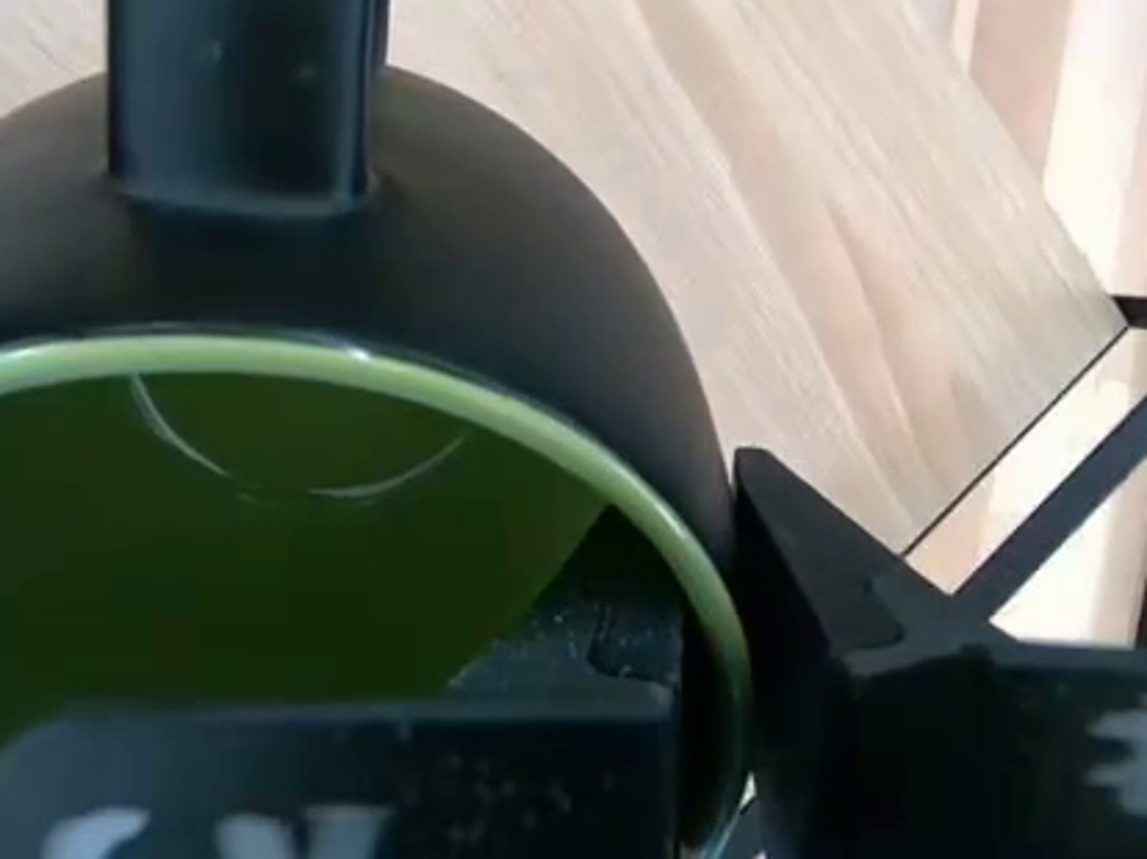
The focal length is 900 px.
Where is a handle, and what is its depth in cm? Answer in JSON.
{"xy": [250, 29], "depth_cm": 6.9}
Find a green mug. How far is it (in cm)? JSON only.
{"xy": [264, 500], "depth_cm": 13.9}
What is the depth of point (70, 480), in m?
0.123
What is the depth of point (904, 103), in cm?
21.8
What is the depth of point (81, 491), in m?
0.125
